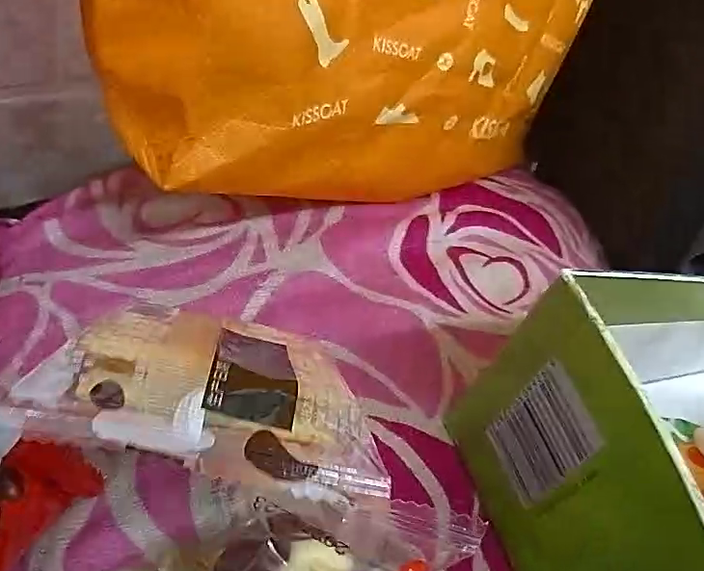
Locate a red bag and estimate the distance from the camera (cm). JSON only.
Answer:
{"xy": [55, 480], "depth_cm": 11.4}

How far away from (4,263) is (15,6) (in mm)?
111

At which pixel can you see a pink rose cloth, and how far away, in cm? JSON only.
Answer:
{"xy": [348, 311], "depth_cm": 20.3}

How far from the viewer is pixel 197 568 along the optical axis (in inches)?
4.75

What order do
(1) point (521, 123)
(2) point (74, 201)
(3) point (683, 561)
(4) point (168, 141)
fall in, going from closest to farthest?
(3) point (683, 561)
(4) point (168, 141)
(2) point (74, 201)
(1) point (521, 123)

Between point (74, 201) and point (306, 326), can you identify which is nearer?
point (306, 326)

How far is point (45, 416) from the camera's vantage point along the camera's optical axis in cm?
10.5

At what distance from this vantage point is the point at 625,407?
12.4cm

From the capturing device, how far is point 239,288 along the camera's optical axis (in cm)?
19.6

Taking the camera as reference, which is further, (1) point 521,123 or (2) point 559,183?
(2) point 559,183

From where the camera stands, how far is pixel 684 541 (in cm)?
10.6

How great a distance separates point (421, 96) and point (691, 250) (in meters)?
0.164

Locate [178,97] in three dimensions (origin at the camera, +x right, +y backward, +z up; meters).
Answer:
(-0.044, -0.152, 0.053)

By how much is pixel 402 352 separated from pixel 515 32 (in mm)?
152

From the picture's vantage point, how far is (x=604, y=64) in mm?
293

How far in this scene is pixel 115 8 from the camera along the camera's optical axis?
0.441 ft

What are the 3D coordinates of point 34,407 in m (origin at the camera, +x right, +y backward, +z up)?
(-0.064, -0.107, -0.022)

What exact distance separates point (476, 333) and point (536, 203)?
13.1 centimetres

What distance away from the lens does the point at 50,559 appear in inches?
4.44

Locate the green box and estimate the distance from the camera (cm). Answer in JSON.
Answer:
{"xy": [609, 561], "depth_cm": 12.5}
